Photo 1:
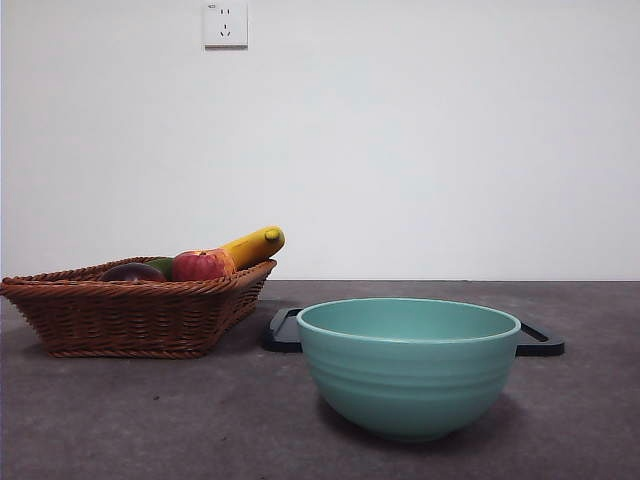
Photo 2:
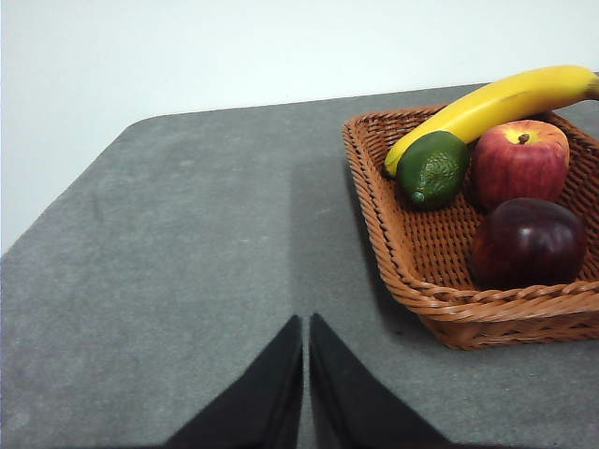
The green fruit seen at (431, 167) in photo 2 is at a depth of 33.9 centimeters.
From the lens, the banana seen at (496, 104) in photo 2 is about 38.6 centimeters away.
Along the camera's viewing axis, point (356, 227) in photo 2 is 37.6 centimeters out.
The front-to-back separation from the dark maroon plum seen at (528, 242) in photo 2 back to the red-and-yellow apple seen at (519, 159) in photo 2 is 6.8 centimeters.
